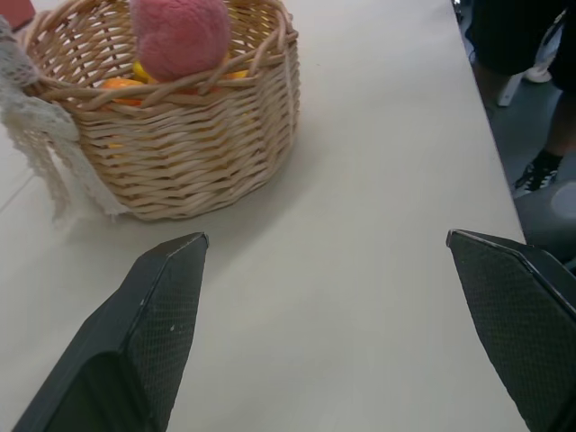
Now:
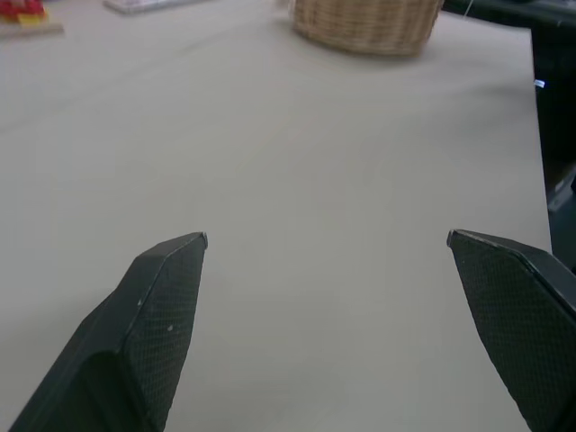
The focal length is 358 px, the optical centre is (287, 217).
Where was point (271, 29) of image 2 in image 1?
hidden
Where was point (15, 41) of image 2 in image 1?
out of view
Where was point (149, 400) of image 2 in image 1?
on the gripper
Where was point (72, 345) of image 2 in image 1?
on the gripper
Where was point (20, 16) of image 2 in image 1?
out of view
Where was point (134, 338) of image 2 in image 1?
on the gripper
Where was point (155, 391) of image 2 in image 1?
on the gripper
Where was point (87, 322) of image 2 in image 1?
on the gripper
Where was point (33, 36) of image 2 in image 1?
out of view
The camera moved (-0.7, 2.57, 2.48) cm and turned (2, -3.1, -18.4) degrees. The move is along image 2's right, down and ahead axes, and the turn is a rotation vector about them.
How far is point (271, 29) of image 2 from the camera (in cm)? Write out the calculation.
Same point in image 1: hidden, so can't triangulate
Depth by eye ≈ 45.5 cm
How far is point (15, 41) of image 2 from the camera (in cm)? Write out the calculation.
Same point in image 1: out of view, so can't triangulate
Depth by eye ≈ 36.2 cm
